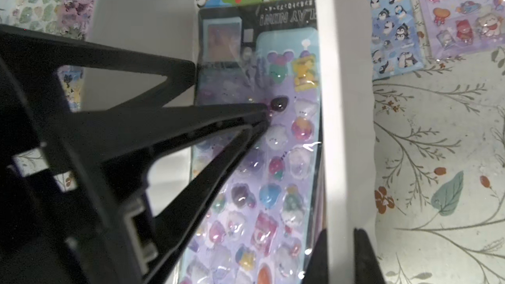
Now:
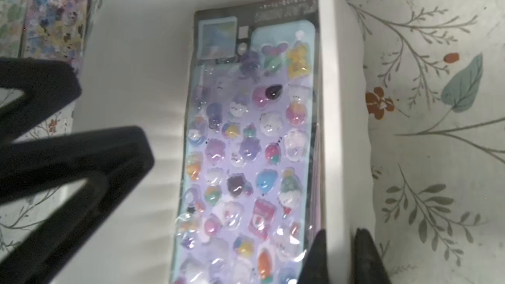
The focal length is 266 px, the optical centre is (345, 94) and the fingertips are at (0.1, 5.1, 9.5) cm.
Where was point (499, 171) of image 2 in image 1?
[472, 267]
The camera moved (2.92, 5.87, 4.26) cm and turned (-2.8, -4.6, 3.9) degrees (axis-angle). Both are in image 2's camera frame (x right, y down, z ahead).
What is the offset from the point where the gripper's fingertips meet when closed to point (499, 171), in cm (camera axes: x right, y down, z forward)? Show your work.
Same point in image 1: (472, 267)
Lens distortion: small, but non-square pixels can throw off triangulation
Depth by eye ≈ 13.9 cm
Right of the camera ≈ 8.1 cm
Down from the camera ≈ 3.8 cm
From the fingertips = (right, down, depth) - fingertips = (8.1, 3.8, 13.9) - (0.1, 5.1, 9.5) = (8.0, -1.3, 4.4) cm
Would closing now pinch that exact spot? no
